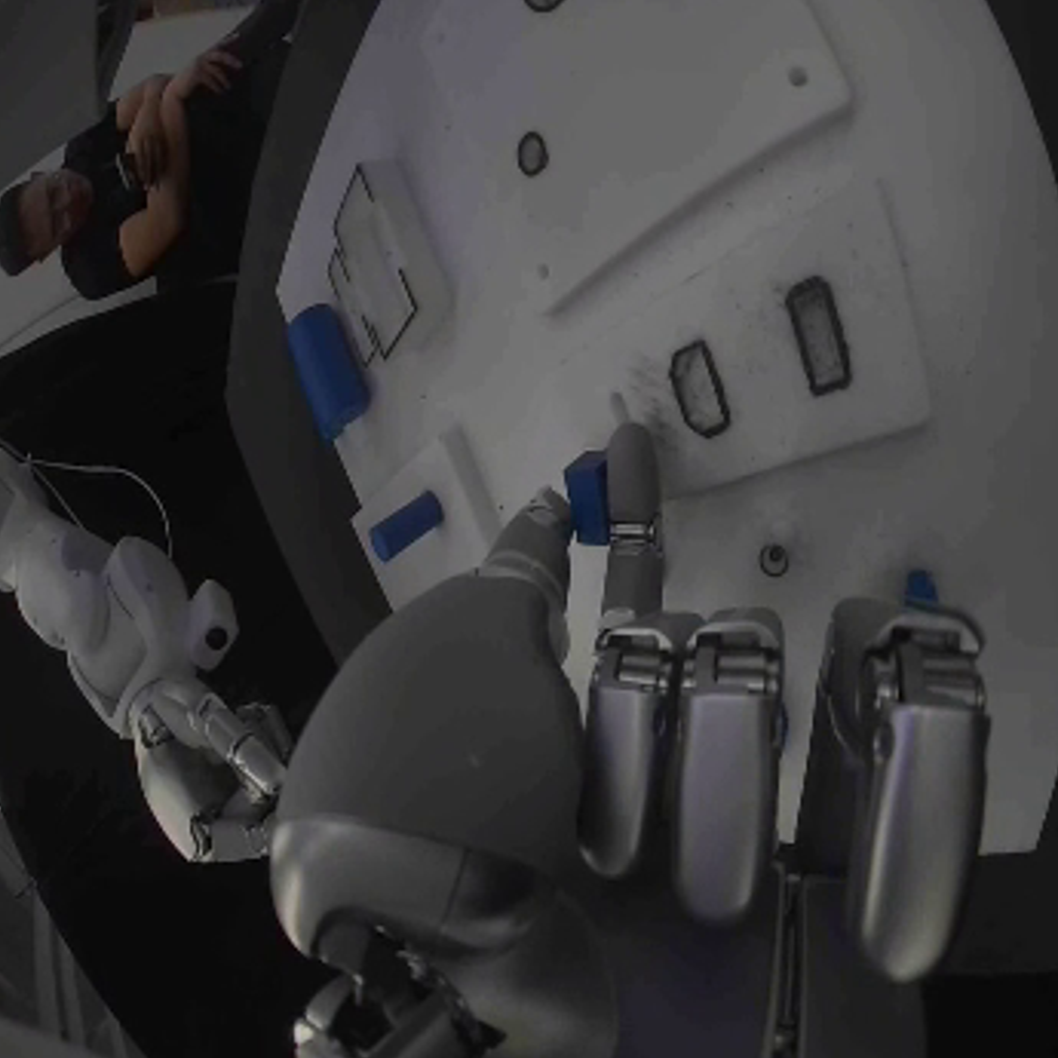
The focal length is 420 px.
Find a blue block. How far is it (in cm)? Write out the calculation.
Position in the image: (335, 387)
Edge pixels: (305, 310), (348, 421)
Size in pixels = sqrt((348 - 305)**2 + (421 - 310)**2) = 119 px
Physical size ~ 5.9 cm
Distance = focal length * physical size / size in pixels = 420 * 5.9 / 119 = 20.8 cm
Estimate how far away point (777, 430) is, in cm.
10.4
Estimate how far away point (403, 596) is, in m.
0.273
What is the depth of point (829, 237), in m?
0.074
